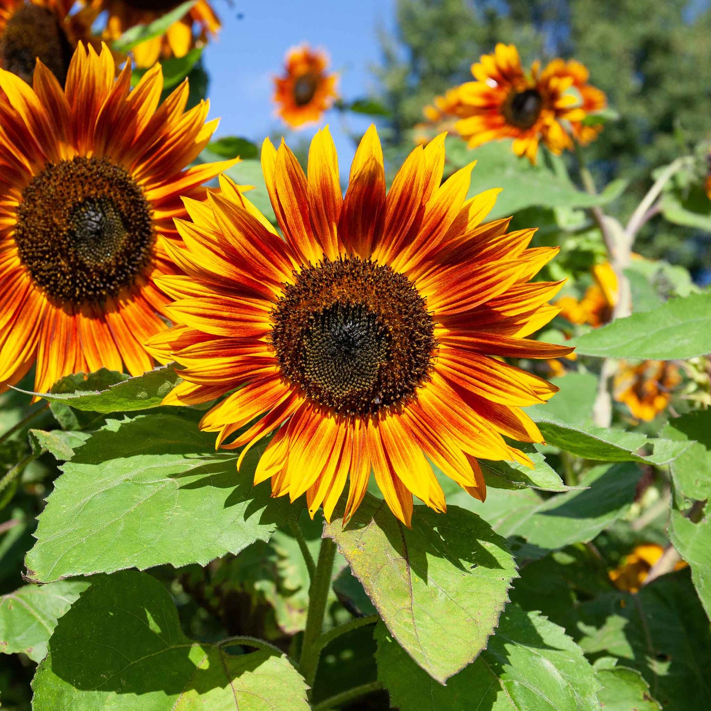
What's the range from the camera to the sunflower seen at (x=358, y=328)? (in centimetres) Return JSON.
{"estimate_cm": 43.4}
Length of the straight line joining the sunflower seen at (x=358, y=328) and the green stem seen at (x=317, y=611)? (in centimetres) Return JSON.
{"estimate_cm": 11.0}
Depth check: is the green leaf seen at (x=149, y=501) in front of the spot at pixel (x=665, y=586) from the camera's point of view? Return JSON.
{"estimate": true}
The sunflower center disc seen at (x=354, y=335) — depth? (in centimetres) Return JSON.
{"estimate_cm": 43.2}
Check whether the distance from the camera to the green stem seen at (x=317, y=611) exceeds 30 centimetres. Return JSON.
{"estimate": true}
